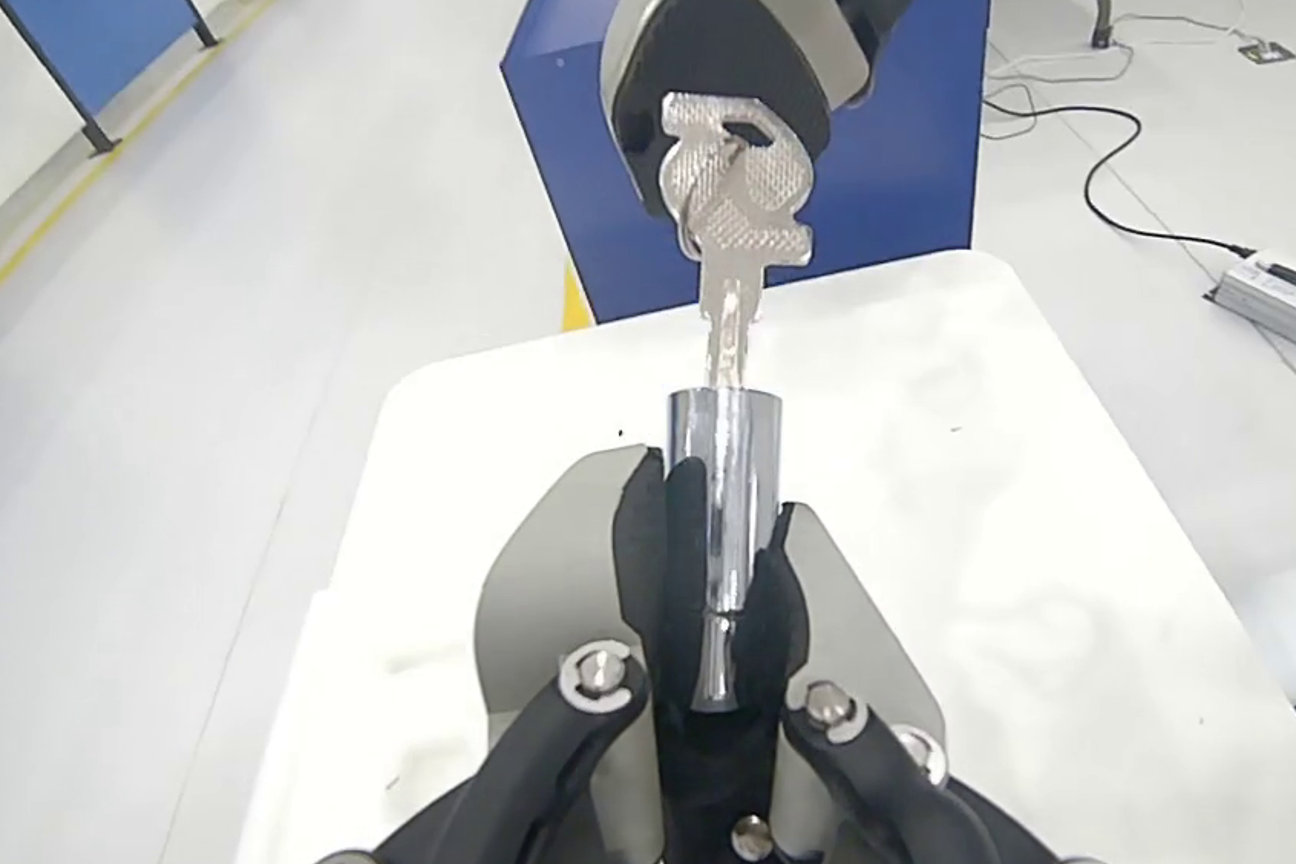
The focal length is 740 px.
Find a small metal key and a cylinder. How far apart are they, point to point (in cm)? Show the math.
Small metal key: at (736, 178), depth ~ 13.6 cm
Cylinder: at (729, 431), depth ~ 11.7 cm
Gap across the image ~ 4.9 cm
Depth gap = 13.6 - 11.7 = 1.9 cm
Total distance = sqrt(gap across the image**2 + depth gap**2) = sqrt(4.9**2 + 1.9**2) = 5.3 cm
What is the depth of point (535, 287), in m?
1.883
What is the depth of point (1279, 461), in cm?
118.4
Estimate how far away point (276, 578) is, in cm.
141.5
